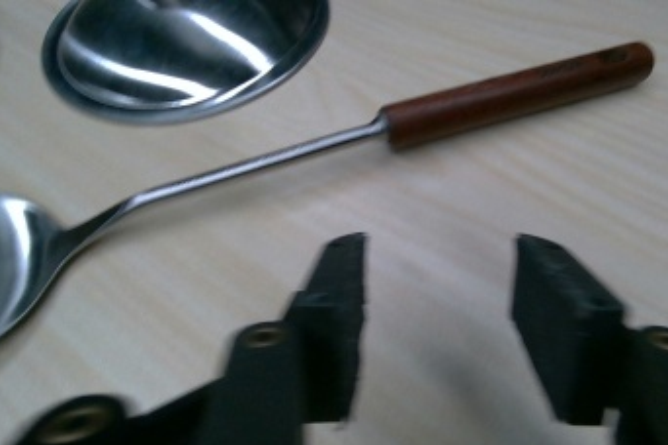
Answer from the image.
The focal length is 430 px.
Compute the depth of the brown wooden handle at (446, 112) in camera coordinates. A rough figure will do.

It's 7 inches away.

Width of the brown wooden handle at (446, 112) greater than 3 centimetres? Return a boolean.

false

